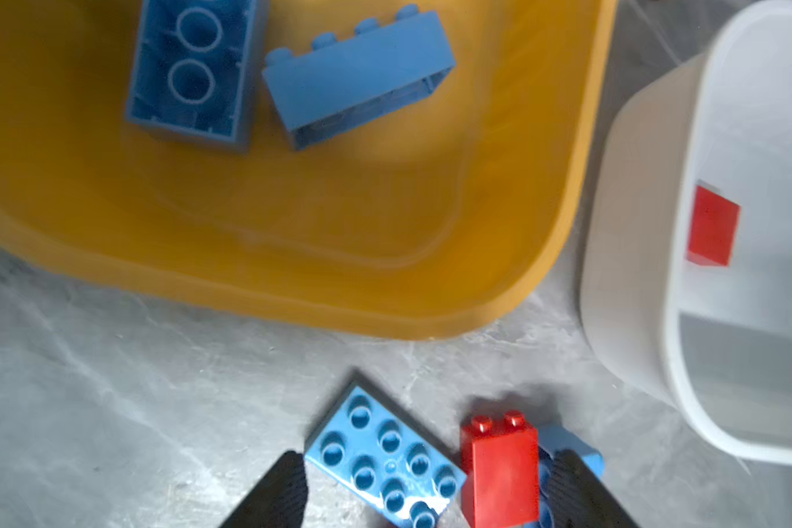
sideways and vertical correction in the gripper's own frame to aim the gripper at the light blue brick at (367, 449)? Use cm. left: 2.9 centimeters; down: 5.1 centimeters
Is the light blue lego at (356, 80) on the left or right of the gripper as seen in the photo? left
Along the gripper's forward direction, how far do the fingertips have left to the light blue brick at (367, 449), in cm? 4.4 centimeters
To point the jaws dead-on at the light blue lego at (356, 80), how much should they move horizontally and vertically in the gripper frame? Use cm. left: 2.9 centimeters; up: 7.6 centimeters
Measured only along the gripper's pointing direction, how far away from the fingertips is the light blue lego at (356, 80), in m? 0.082 meters
